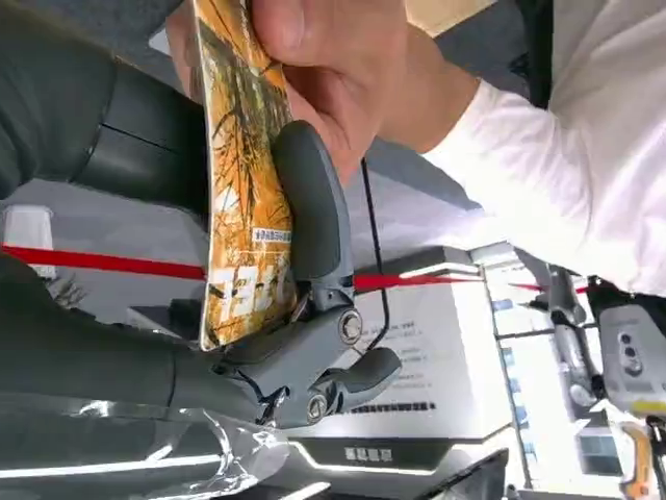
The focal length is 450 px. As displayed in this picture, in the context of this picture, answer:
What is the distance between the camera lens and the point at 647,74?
54.3 centimetres

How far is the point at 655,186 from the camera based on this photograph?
552 millimetres

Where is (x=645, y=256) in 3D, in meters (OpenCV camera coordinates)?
(0.385, 0.009, 0.574)

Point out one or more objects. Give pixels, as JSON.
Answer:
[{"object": "card", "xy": [246, 177]}]

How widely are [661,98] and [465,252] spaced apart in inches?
259.09

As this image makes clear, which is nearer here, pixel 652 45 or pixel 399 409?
pixel 652 45

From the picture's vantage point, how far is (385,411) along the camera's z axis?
625.9cm

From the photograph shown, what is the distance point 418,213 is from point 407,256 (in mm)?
2112

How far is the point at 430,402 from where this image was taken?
19.429 ft

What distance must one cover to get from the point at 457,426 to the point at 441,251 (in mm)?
2314

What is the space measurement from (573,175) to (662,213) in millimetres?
120

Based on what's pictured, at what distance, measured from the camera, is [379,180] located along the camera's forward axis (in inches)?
133.28

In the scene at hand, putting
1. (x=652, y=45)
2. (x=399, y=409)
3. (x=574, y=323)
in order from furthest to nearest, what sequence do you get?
(x=399, y=409), (x=574, y=323), (x=652, y=45)

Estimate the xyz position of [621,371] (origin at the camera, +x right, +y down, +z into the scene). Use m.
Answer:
(0.990, 0.418, 1.590)

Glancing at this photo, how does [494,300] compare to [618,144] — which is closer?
[618,144]

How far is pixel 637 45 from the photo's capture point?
551 mm

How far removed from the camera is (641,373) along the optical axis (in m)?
1.536

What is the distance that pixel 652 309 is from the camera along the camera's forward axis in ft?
5.024
